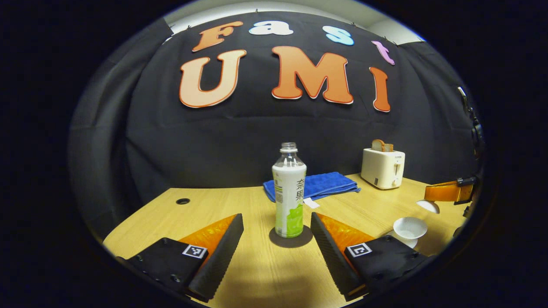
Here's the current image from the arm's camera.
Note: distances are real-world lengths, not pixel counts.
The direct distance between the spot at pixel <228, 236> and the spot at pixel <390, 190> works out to 600 millimeters.
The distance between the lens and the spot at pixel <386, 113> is 616 millimeters.
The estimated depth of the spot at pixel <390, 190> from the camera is 400 millimeters.
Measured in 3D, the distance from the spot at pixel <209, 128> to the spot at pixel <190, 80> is 268 millimeters.
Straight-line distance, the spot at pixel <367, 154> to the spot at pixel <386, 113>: 397 millimeters.
